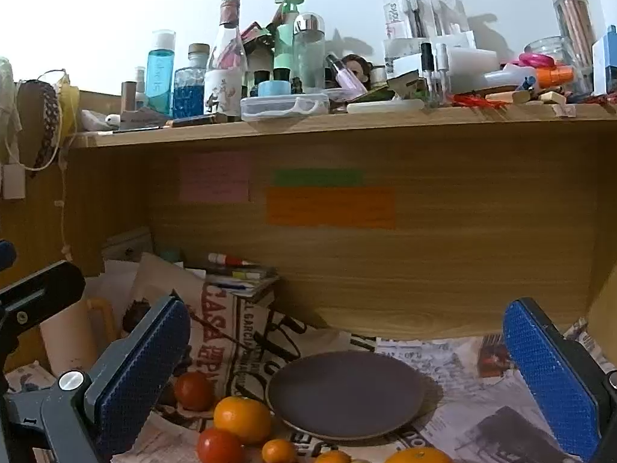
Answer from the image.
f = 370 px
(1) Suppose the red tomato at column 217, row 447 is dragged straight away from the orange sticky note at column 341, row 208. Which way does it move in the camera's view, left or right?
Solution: Left
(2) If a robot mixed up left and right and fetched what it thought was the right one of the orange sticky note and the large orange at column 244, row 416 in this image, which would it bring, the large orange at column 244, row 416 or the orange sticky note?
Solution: The large orange
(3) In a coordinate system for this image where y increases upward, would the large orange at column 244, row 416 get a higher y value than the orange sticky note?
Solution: No
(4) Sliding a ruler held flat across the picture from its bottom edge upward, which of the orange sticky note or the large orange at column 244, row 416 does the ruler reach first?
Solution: The large orange
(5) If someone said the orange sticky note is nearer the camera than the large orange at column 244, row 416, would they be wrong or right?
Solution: Wrong
